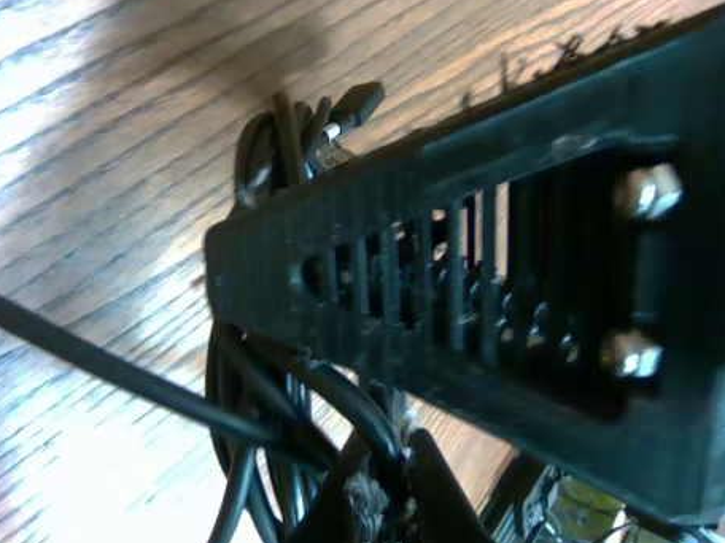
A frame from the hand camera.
Operator: depth check: the spot at [282, 48] vs the spot at [592, 205], which is farther
Robot: the spot at [282, 48]
Operator: Please report the distance between the lens and the spot at [651, 21]. Give it in mm. No need to be exact.
Robot: 406 mm
Operator: What's the camera's distance to the spot at [291, 418]? Give it in mm. No need to be exact.
Robot: 108 mm
Operator: Could you tell me how far apart the spot at [112, 194] and the spot at [282, 48] really are? Give it in mm. No need to be exact.
Robot: 70 mm
Operator: How far off is the spot at [112, 194] from whoever took this picture? Give it in mm. No need to be exact.
Robot: 143 mm
Operator: For the log: distance between the spot at [687, 415] and the spot at [140, 221]? Give it in mm. No need to be exact.
Robot: 140 mm
